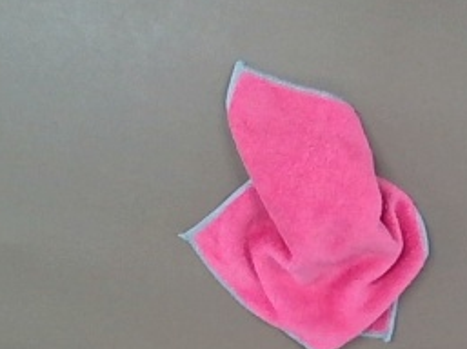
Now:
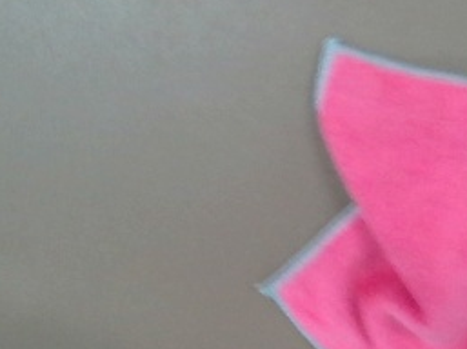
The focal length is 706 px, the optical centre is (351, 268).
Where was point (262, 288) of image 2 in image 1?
[183, 236]
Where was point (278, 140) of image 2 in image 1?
[198, 129]
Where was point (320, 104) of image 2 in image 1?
[229, 106]
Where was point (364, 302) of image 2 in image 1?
[253, 247]
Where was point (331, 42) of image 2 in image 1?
[239, 64]
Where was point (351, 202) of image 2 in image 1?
[248, 176]
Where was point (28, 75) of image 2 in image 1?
[23, 72]
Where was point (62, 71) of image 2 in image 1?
[48, 71]
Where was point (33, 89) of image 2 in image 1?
[26, 82]
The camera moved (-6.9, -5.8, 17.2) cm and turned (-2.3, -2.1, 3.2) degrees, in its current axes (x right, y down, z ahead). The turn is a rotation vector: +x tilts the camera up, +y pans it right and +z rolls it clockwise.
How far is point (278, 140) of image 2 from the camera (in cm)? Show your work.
Match in image 1: (198, 129)
Lens distortion: small
Corrected for the turn = (198, 129) rotated by (2.3, 2.1, -3.2) degrees = (215, 109)
Shift in x = 215 - 278 = -63 px
Pixels from centre = 215 - 351 = -136 px
Depth = (focal length × move right - pixels from centre × move ahead) / shift = (706 × (-6.9) - (-136) × 17.2) / (-63) = (-4871.4 - (-2339.2)) / (-63) = -2532.2 / (-63) = 40.2 cm
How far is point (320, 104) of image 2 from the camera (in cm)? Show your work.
Match in image 1: (229, 106)
Lens distortion: small
Corrected for the turn = (229, 106) rotated by (2.3, 2.1, -3.2) degrees = (245, 83)
Shift in x = 245 - 320 = -75 px
Pixels from centre = 245 - 351 = -106 px
Depth = (focal length × move right - pixels from centre × move ahead) / shift = (706 × (-6.9) - (-106) × 17.2) / (-75) = (-4871.4 - (-1823.2)) / (-75) = -3048.2 / (-75) = 40.6 cm
